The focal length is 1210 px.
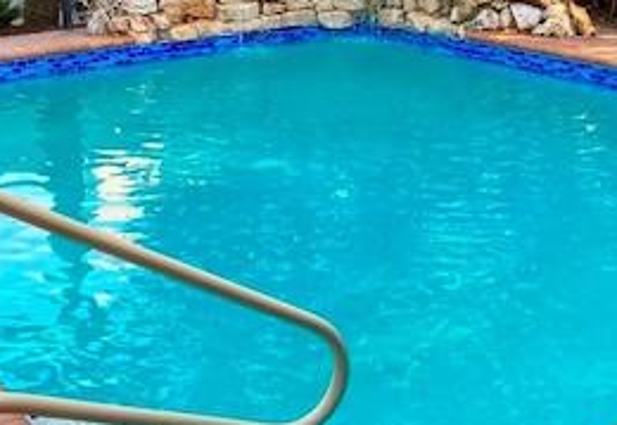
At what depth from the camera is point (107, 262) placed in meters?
5.27

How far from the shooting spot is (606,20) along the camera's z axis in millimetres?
10357

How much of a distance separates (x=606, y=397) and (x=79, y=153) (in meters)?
4.03

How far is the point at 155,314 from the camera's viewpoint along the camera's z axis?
4.68 metres

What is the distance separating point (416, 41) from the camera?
984 cm

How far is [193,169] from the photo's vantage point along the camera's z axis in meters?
6.61

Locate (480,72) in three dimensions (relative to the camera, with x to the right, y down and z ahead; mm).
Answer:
(1271, -1032, 8822)

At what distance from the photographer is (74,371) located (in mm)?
4236

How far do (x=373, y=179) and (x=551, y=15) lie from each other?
3.62 m

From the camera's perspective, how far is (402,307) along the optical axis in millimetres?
4646

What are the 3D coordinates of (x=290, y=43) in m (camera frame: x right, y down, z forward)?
(-0.15, -1.43, 10.18)

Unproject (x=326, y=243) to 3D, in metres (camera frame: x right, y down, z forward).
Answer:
(0.08, 0.13, 5.40)

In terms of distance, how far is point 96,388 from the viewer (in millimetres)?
4115

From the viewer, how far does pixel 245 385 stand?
4.08 metres
